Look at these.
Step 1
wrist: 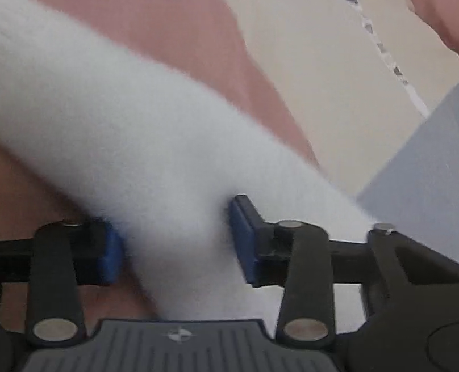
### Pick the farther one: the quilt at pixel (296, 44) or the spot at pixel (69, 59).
Out of the quilt at pixel (296, 44) and the spot at pixel (69, 59), the one further from the camera is the quilt at pixel (296, 44).

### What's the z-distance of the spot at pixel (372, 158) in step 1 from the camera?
The depth of the spot at pixel (372, 158) in step 1 is 0.291 metres.

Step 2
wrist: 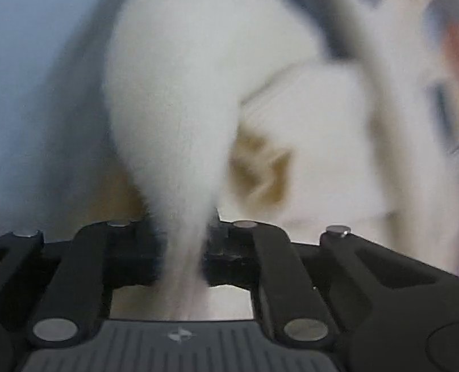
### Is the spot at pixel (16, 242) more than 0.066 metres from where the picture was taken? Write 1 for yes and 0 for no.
1

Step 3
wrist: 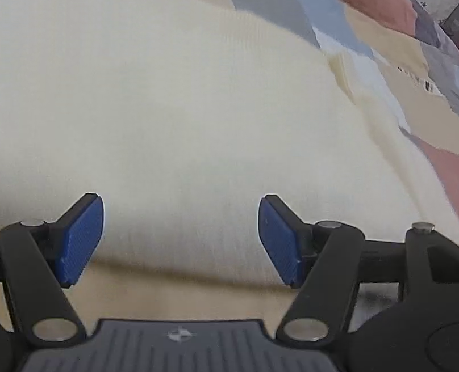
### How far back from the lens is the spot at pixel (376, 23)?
The spot at pixel (376, 23) sits 0.896 metres from the camera.

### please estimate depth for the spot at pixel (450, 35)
The spot at pixel (450, 35) has a depth from the camera of 1.450 metres.

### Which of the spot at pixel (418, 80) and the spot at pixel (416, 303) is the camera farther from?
Comparing the spot at pixel (418, 80) with the spot at pixel (416, 303), the object at greater depth is the spot at pixel (418, 80).

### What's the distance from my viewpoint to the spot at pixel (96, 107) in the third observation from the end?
In camera coordinates, the spot at pixel (96, 107) in the third observation from the end has a depth of 0.121 metres.

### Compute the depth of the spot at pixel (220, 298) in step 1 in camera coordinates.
The spot at pixel (220, 298) in step 1 sits 0.143 metres from the camera.

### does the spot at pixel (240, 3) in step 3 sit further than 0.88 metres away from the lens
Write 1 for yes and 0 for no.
0

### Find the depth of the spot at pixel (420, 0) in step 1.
In camera coordinates, the spot at pixel (420, 0) in step 1 has a depth of 0.545 metres.

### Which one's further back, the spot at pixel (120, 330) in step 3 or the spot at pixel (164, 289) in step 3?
Looking at the spot at pixel (120, 330) in step 3 and the spot at pixel (164, 289) in step 3, the one further back is the spot at pixel (164, 289) in step 3.

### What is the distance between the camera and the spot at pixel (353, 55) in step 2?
The camera depth at the spot at pixel (353, 55) in step 2 is 0.345 metres.

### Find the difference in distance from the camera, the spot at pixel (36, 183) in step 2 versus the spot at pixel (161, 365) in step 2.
The camera's distance to the spot at pixel (36, 183) in step 2 is greater than its distance to the spot at pixel (161, 365) in step 2 by 0.113 metres.

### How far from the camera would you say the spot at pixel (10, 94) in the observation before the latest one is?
The spot at pixel (10, 94) in the observation before the latest one sits 0.161 metres from the camera.

